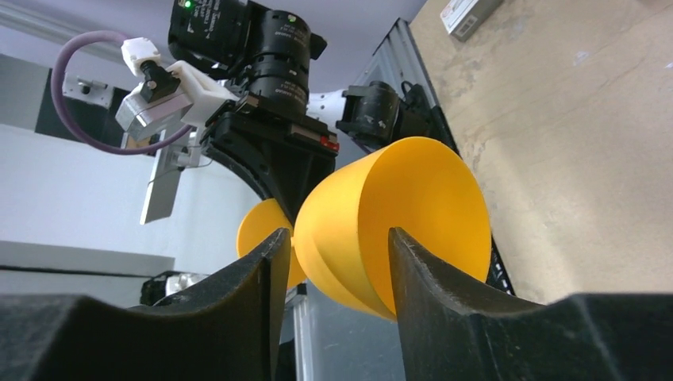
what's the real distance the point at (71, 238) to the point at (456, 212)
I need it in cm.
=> 279 cm
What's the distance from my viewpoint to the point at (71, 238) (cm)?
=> 225 cm
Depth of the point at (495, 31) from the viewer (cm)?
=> 48 cm
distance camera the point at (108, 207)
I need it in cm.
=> 245 cm
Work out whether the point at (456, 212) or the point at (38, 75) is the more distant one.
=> the point at (38, 75)
